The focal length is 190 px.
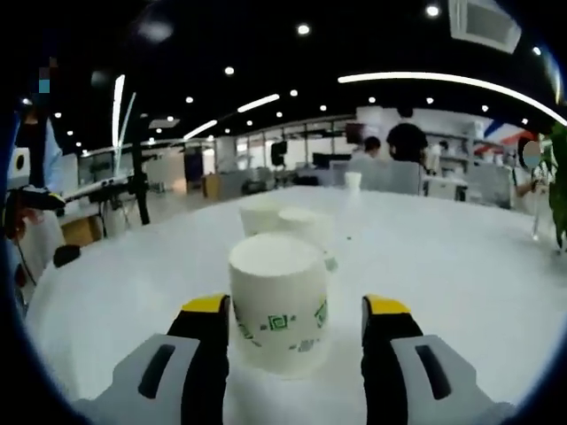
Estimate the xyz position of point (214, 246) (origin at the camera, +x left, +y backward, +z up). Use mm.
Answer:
(135, -303, -55)

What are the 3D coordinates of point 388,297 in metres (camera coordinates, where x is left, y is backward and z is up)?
(-0.098, -0.161, -0.084)

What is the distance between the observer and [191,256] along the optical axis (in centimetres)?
26.3

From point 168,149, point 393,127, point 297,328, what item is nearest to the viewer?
point 297,328

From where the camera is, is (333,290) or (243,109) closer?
(333,290)

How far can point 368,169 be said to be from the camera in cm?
106.2

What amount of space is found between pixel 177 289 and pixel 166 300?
2.4 centimetres

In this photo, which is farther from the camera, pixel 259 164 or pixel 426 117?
pixel 259 164

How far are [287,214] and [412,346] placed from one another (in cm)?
14.0

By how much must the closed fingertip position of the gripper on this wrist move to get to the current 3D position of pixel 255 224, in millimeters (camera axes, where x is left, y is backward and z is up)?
(51, -70, 45)

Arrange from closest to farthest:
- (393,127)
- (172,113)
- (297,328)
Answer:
(297,328), (393,127), (172,113)

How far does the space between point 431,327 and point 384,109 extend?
17.466 feet

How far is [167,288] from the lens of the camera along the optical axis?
0.586 feet

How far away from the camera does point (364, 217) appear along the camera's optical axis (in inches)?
17.19

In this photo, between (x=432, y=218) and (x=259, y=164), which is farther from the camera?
(x=259, y=164)

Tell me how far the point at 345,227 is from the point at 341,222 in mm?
31

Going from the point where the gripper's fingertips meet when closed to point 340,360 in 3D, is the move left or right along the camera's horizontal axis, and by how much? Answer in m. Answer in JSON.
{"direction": "right", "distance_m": 0.022}

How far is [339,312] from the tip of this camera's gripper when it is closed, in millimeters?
52

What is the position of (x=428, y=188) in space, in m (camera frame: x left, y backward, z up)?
(-1.795, -2.003, 0.352)

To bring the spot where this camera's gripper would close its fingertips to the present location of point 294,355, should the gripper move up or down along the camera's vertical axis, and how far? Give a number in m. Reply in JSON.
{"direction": "down", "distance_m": 0.025}

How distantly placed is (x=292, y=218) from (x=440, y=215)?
493 mm

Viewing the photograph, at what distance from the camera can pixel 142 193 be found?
50.6 centimetres

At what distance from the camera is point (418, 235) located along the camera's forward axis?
302 millimetres

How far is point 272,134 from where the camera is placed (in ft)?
18.48

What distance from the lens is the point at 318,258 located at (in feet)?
0.31

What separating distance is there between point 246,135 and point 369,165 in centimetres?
540.0

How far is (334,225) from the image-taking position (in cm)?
39.2
